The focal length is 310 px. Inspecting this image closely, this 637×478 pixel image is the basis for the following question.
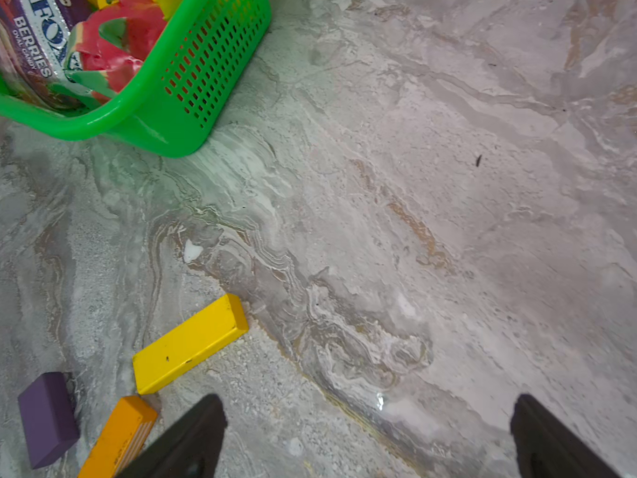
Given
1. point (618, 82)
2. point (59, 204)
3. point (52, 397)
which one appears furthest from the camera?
point (59, 204)

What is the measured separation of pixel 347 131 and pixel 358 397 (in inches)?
7.91

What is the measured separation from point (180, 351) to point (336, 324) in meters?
0.12

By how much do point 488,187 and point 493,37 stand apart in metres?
0.14

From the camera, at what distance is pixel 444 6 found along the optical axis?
28.2 cm

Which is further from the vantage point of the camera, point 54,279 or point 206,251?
point 54,279

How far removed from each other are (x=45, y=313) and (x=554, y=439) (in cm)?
42.1

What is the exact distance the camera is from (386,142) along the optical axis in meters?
0.26

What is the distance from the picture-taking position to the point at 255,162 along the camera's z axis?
0.31 m

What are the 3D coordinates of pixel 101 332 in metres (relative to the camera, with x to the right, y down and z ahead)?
(-0.190, 0.078, 0.315)

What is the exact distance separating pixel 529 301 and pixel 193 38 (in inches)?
12.46

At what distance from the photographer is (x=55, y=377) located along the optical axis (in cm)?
30.9

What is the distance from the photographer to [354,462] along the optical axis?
0.20m

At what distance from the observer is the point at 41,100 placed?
0.40 meters

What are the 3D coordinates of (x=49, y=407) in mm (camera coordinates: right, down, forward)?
(-213, 126, 290)

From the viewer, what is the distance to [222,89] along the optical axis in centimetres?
32.6

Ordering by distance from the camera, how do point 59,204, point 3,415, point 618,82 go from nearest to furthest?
point 618,82 < point 3,415 < point 59,204

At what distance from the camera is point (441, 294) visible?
0.21 meters

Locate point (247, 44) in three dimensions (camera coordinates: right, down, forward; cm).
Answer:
(-7.0, -18.7, 33.4)

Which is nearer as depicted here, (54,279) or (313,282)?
(313,282)

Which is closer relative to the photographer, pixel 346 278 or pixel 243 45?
pixel 346 278

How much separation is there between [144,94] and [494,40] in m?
0.28

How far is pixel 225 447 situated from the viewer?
238 millimetres
